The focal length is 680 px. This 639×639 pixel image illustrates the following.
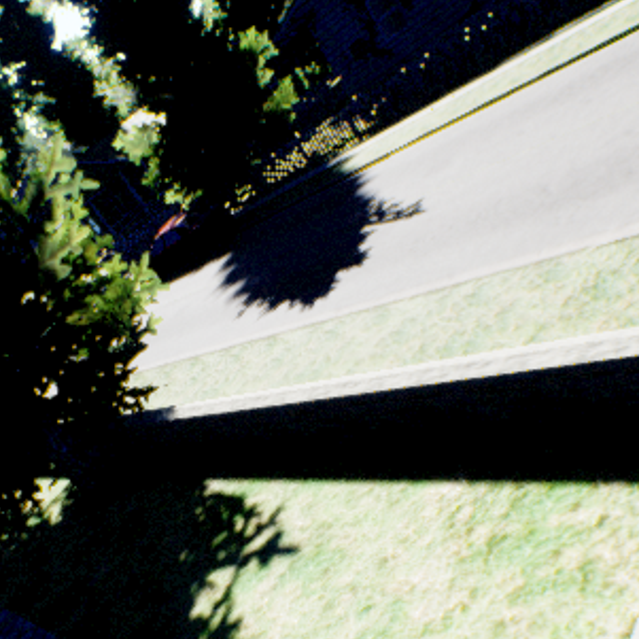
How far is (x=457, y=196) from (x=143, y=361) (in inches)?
354

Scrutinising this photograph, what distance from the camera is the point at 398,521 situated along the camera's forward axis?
6.16 metres

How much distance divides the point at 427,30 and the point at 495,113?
10.8 m

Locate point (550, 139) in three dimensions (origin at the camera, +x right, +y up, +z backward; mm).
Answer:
(3864, 2945, -13011)

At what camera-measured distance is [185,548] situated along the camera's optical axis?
7899mm

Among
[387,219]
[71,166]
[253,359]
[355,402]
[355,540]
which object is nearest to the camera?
[355,540]

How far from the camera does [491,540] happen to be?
534cm

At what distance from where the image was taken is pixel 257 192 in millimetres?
29073

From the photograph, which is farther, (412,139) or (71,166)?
(412,139)

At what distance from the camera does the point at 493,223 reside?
441 inches

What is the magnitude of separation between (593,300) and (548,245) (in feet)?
7.08

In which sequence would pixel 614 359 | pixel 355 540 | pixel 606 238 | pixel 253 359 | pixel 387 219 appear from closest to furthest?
pixel 614 359 < pixel 355 540 < pixel 606 238 < pixel 253 359 < pixel 387 219

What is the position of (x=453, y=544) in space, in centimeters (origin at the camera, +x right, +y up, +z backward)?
(108, -186, -552)

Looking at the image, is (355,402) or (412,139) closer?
(355,402)

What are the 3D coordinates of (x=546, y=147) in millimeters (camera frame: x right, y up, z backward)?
(3730, 2755, -12760)

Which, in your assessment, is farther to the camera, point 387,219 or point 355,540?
point 387,219

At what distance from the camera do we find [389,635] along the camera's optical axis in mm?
4999

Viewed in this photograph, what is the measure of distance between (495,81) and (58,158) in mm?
12932

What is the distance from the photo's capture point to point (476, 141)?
52.3 ft

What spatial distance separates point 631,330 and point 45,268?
8247 mm

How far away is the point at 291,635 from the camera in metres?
5.56

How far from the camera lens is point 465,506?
19.2ft

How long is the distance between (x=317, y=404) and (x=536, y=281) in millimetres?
2998
